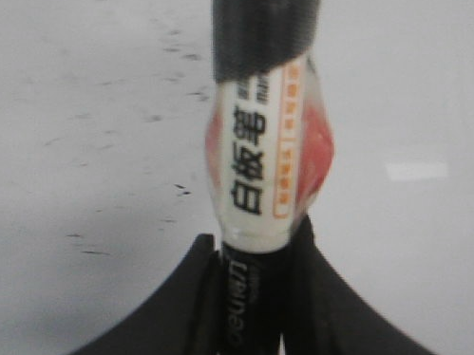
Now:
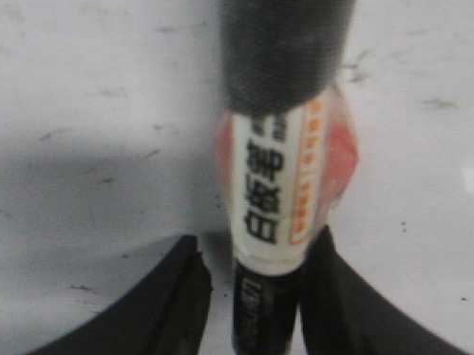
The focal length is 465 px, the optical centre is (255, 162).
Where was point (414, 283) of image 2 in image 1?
hidden
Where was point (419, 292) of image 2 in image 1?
hidden
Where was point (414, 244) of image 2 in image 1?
hidden
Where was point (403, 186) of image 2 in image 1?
hidden
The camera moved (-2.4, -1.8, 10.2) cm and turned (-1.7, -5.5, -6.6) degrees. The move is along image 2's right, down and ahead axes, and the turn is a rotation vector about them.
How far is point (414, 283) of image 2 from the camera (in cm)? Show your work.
Match in image 1: hidden, so can't triangulate
Depth by eye ≈ 13.3 cm
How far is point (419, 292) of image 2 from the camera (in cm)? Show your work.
Match in image 1: hidden, so can't triangulate
Depth by eye ≈ 13.5 cm
